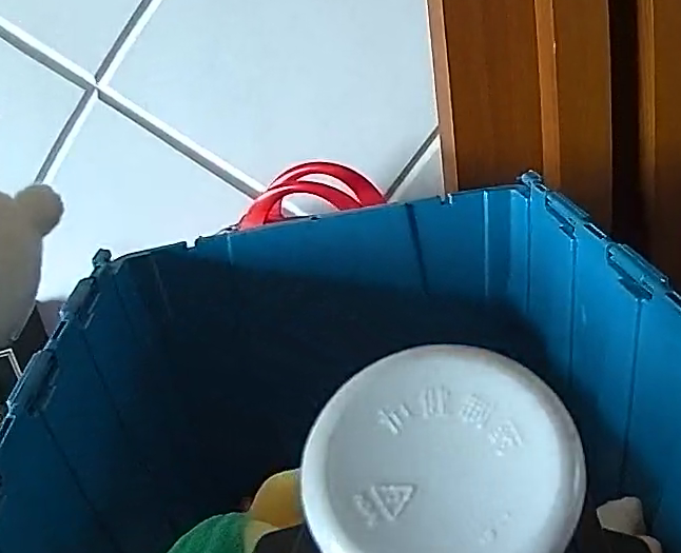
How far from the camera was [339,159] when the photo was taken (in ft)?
2.859

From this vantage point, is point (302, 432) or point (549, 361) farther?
point (302, 432)

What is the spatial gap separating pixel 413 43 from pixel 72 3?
456 millimetres

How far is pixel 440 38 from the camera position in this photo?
2.408ft

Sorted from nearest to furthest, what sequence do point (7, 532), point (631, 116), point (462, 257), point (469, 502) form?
point (469, 502), point (7, 532), point (462, 257), point (631, 116)

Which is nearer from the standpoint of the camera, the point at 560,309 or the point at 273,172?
the point at 560,309

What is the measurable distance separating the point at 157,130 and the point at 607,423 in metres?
0.655

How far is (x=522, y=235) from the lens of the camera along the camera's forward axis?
0.560 metres

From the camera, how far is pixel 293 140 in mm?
852

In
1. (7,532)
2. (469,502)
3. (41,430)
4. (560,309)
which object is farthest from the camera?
(560,309)

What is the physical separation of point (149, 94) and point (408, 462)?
0.811 m

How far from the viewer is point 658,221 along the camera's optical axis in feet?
2.727

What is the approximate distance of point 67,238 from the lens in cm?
84.1

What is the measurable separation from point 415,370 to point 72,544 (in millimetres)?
341

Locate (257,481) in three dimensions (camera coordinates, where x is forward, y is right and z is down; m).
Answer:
(0.650, -0.090, 0.211)

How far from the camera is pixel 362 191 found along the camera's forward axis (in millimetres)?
730

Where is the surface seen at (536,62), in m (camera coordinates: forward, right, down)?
(0.754, 0.236, -0.271)

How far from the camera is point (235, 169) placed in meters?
0.852

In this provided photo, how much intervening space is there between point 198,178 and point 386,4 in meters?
0.336

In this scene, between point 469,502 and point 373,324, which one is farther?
point 373,324

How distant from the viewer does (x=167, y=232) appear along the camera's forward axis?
0.867 meters

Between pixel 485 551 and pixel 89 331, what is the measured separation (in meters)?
0.446

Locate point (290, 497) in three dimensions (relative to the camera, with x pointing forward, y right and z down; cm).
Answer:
(32.1, -2.8, 11.3)
